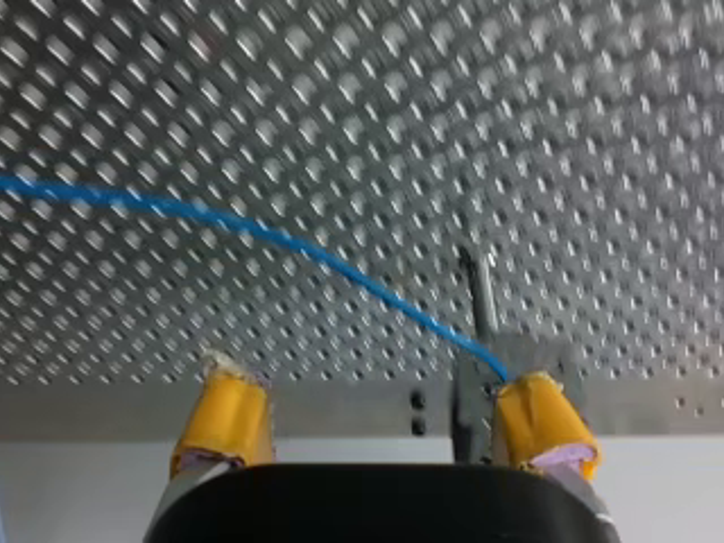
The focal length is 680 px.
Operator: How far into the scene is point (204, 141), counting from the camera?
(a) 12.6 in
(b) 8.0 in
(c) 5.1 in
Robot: (a)
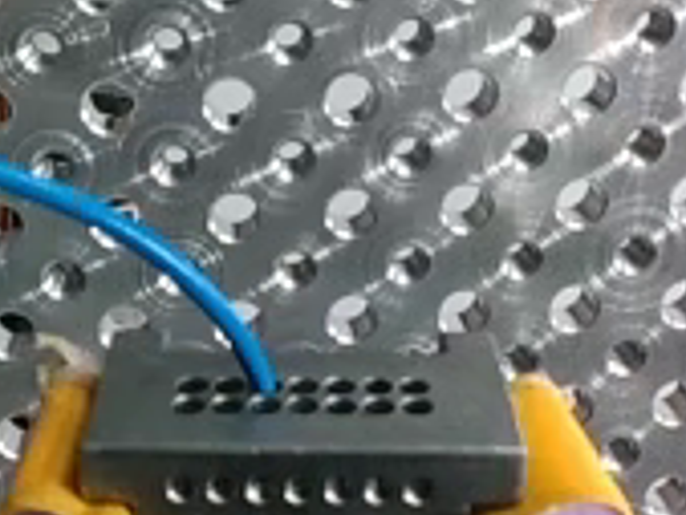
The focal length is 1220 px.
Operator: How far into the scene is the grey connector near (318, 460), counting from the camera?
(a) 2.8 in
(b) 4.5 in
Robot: (b)
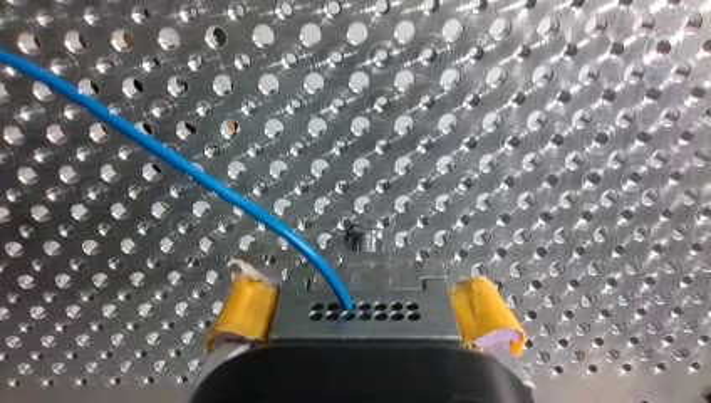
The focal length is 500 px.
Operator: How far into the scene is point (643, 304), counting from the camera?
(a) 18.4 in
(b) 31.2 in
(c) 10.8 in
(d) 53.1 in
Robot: (c)
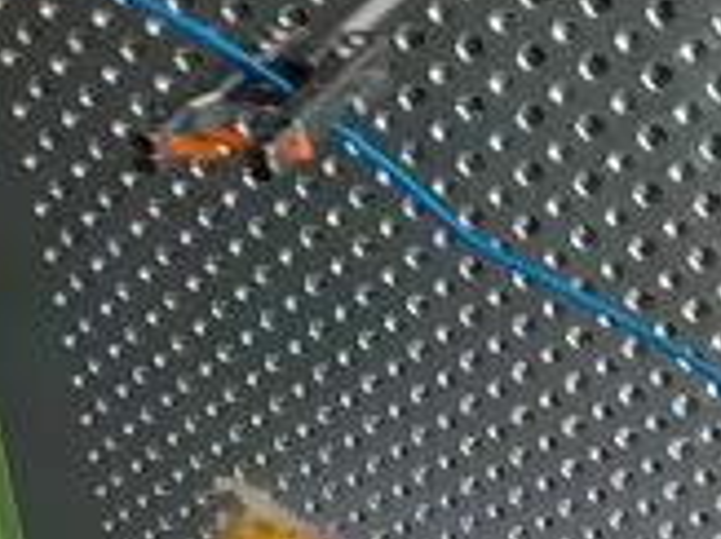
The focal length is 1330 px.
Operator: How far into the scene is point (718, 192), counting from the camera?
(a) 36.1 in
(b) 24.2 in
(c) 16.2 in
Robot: (c)
